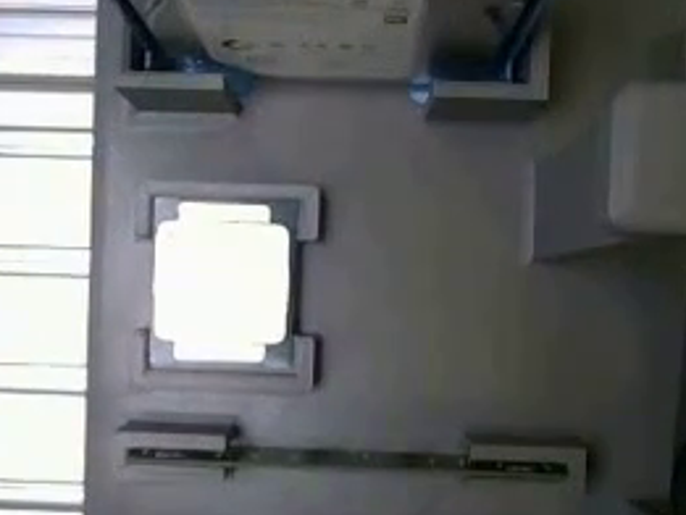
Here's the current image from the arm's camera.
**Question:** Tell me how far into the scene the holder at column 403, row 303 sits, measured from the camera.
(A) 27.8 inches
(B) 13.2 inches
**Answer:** (B)

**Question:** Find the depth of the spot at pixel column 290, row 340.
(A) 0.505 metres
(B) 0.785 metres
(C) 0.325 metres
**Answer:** (C)

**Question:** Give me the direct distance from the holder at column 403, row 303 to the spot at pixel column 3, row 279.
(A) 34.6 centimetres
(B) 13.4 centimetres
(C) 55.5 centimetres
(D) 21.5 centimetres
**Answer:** (B)

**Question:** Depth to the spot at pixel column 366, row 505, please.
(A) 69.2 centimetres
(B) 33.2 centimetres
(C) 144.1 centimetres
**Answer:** (B)

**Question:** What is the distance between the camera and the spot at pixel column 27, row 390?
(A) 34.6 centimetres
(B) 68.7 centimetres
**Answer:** (A)

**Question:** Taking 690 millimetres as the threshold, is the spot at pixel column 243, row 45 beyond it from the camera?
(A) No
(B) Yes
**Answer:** (A)

